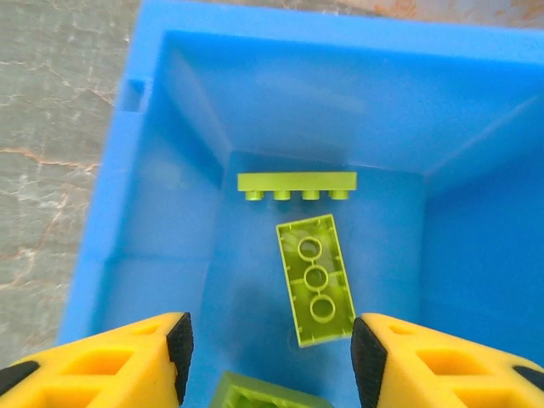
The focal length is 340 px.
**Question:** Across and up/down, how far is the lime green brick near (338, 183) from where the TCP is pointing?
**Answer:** 37 mm right, 1 mm up

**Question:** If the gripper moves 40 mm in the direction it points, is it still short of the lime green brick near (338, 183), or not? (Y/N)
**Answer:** Y

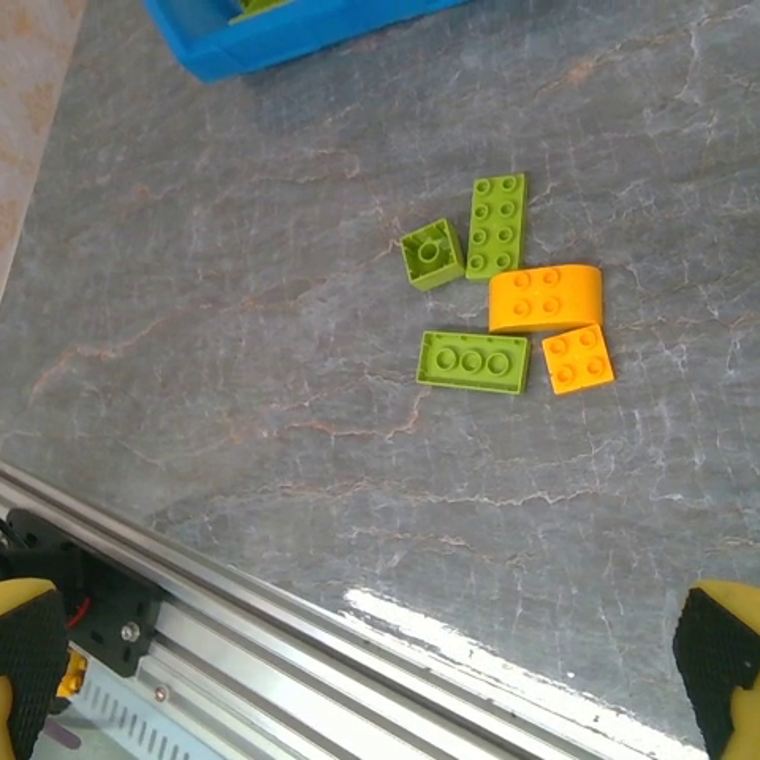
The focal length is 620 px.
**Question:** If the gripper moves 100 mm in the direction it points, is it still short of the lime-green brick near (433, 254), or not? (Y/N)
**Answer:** Y

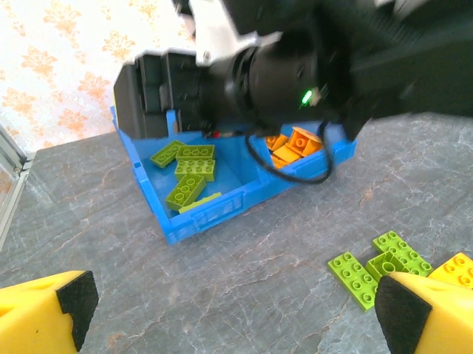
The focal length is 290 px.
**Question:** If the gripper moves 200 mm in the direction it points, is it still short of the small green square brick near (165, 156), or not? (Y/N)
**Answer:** Y

